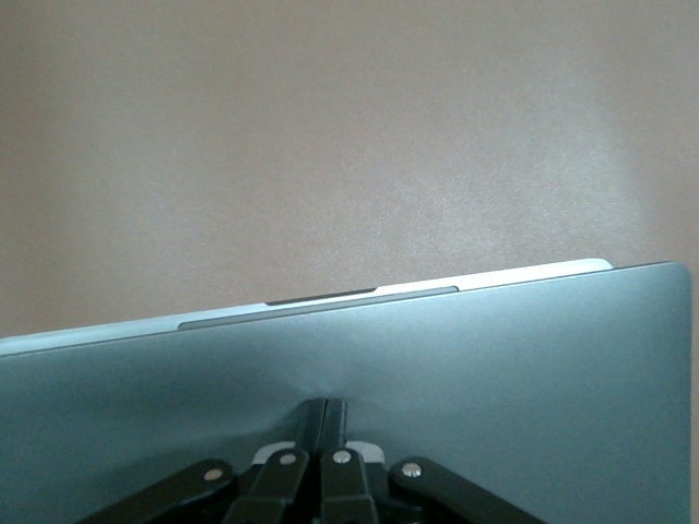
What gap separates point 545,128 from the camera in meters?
0.227

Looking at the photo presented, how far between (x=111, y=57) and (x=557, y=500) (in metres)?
0.283

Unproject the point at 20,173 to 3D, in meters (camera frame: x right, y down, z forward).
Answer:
(-0.158, -0.045, 0.200)

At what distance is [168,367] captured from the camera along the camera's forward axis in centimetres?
15.8

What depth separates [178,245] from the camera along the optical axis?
204 millimetres

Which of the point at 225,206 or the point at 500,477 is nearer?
the point at 500,477

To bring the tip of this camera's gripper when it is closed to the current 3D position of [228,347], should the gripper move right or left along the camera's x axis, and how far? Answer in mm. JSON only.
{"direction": "left", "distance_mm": 36}

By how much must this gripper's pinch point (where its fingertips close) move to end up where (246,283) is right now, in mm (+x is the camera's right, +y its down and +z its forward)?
(-41, -54, 41)

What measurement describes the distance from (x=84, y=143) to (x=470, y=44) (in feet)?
0.669

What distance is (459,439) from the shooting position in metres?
0.162

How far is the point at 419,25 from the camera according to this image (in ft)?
0.736

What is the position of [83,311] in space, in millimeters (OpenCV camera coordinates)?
(-127, 21, 197)

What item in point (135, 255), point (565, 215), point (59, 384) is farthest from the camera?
point (565, 215)

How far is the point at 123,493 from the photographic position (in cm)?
16.0

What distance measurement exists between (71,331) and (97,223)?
5.2cm

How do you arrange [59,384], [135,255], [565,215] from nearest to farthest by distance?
[59,384]
[135,255]
[565,215]

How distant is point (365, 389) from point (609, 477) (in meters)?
0.103

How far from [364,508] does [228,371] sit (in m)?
0.086

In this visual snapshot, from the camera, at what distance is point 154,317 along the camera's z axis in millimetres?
200

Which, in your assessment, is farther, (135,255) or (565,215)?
(565,215)

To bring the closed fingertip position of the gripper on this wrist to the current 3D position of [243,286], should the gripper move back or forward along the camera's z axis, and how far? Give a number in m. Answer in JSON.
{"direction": "forward", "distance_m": 0.041}

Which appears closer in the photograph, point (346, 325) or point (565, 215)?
point (346, 325)

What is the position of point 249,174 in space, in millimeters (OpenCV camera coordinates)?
(-51, -46, 210)

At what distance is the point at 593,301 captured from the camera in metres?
0.162

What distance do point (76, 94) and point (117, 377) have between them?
5.60 inches

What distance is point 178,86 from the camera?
0.210 meters

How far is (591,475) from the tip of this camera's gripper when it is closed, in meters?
0.106
